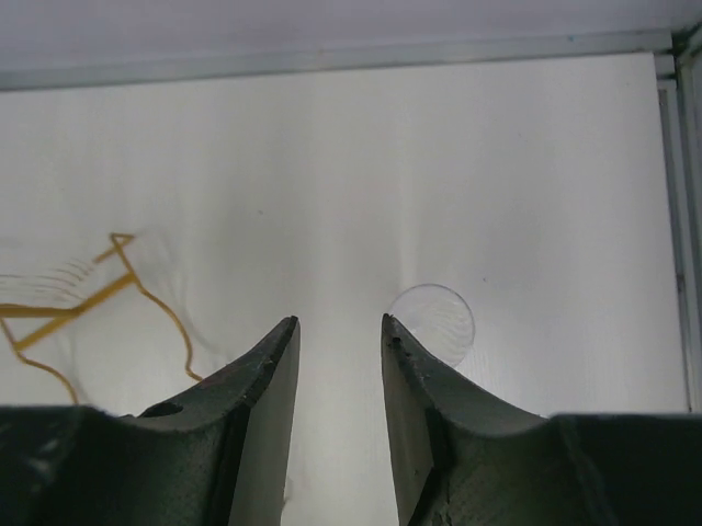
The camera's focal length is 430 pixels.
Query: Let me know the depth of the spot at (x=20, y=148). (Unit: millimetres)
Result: approx. 520 millimetres
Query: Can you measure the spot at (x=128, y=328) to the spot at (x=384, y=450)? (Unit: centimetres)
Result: approx. 31.5 centimetres
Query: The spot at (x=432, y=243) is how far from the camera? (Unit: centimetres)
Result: approx. 46.8 centimetres
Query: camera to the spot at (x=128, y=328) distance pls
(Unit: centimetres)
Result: approx. 48.5 centimetres
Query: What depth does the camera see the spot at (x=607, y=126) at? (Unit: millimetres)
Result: approx. 466 millimetres
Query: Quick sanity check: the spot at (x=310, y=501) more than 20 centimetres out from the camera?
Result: yes
